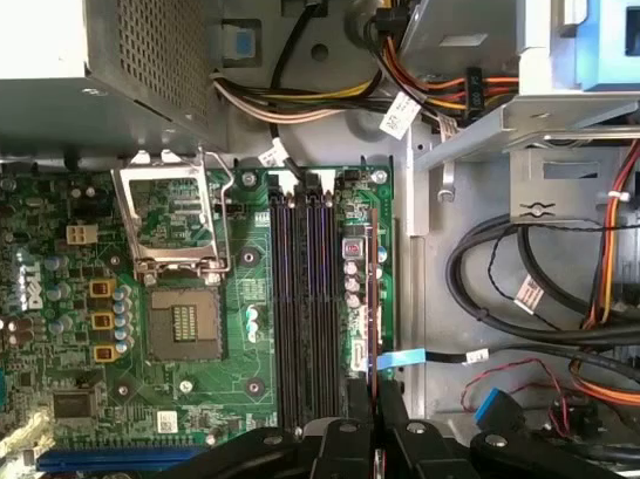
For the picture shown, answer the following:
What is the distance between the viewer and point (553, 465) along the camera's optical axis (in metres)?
0.090

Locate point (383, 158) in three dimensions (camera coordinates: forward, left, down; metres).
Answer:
(0.266, -0.037, -0.046)

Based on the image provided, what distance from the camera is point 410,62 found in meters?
0.223

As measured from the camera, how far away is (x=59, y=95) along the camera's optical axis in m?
0.132

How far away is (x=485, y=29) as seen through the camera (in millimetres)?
185

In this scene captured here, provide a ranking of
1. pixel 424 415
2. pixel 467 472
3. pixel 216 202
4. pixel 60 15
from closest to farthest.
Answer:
pixel 467 472, pixel 60 15, pixel 216 202, pixel 424 415

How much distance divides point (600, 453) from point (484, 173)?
6.11 inches

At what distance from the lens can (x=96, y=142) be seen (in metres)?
0.218

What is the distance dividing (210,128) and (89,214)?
0.288 ft

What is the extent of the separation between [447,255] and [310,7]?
16.1 cm

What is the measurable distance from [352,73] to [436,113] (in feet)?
0.205

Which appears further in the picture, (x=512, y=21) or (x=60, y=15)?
(x=512, y=21)

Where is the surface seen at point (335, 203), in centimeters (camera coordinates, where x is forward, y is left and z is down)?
(25.6, -0.9, -2.0)

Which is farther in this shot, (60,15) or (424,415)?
(424,415)

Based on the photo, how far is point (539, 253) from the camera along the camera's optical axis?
26.5 cm

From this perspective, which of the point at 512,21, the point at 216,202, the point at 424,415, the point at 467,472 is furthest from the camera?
the point at 424,415

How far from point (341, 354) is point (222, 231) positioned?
9.6cm

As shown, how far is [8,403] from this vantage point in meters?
0.270

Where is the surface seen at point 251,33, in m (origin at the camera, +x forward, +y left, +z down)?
(0.264, 0.038, -0.116)

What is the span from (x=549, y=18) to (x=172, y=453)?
274mm

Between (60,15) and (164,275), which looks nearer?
(60,15)

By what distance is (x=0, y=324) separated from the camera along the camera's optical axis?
265mm

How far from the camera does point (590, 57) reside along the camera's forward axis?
4.11 inches
